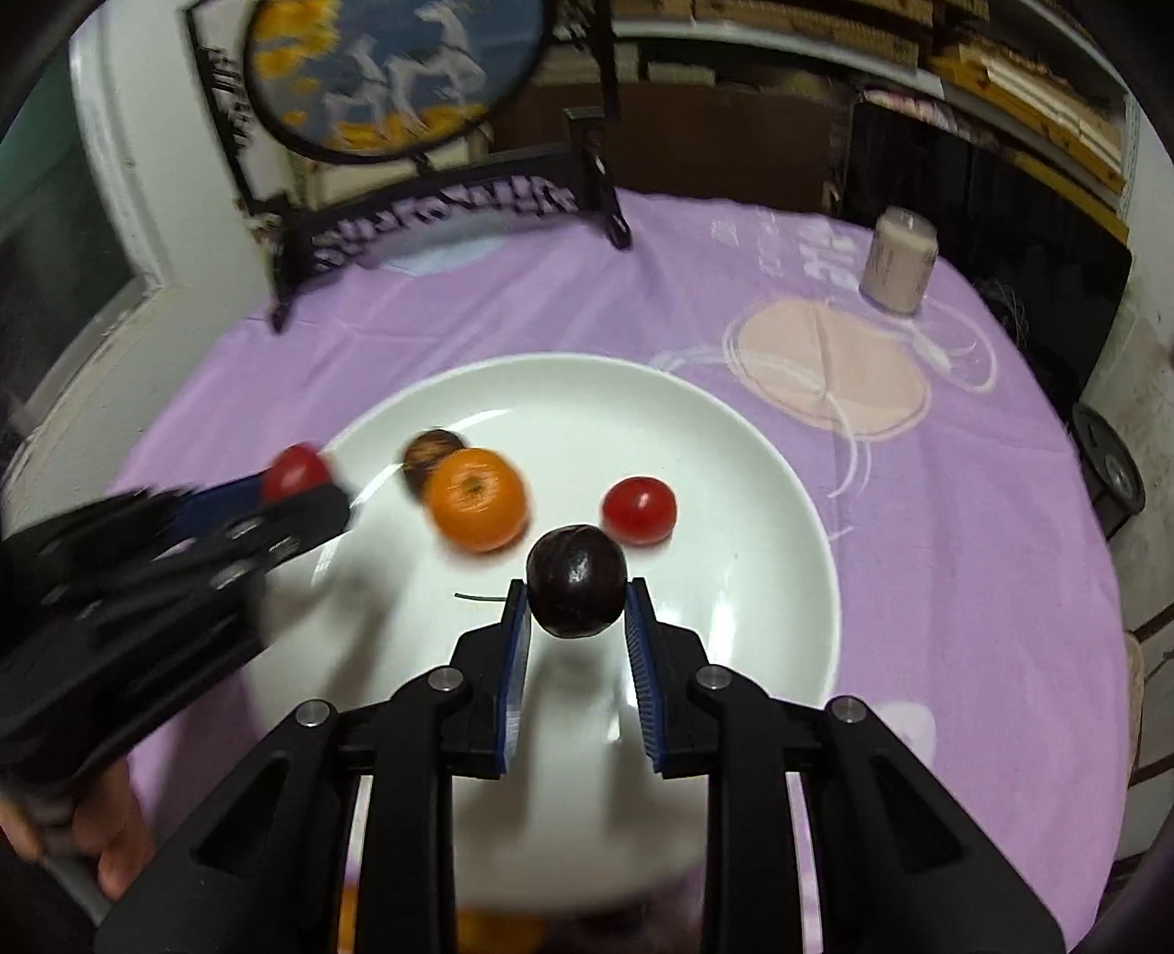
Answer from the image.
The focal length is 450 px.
Query: If the only one of the dark plum and the orange seen at x=479, y=500 left unmoved is the one nearest the lens, is the orange seen at x=479, y=500 left unmoved?
Result: No.
Query: If the white plate seen at x=771, y=470 had to be moved to sit on the centre marker, should it go right or left?
Result: Left.
